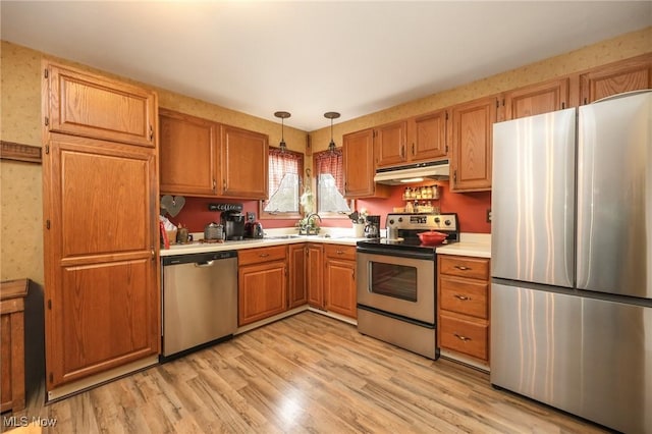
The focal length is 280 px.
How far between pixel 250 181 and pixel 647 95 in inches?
124

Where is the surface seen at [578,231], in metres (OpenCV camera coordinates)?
(1.49, 0.09, 1.66)

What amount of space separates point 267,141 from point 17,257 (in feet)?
7.87

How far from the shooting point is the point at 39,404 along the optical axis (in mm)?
1822

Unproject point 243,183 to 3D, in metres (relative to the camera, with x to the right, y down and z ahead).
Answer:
(-0.94, -0.38, 3.22)

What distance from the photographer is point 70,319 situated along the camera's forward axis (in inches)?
75.2

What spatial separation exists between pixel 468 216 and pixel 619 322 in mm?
1440

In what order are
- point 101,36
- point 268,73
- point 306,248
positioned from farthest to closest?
point 306,248
point 268,73
point 101,36

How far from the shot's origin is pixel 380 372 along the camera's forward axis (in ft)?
7.21

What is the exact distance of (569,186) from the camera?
1689 mm

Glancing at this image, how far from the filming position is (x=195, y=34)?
1989 mm

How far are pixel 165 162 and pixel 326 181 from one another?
2.21 metres

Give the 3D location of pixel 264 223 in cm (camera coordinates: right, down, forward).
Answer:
(-85, 9, 386)

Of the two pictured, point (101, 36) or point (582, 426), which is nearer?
point (582, 426)

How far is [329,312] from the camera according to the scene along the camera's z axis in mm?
3346

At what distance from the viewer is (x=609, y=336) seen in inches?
61.9

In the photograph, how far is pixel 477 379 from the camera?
2.10m

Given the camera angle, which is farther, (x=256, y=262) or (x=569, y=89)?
(x=256, y=262)

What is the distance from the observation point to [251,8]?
174 centimetres

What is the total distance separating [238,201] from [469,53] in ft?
9.29

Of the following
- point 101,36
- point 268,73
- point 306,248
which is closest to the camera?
point 101,36

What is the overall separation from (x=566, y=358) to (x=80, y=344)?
125 inches
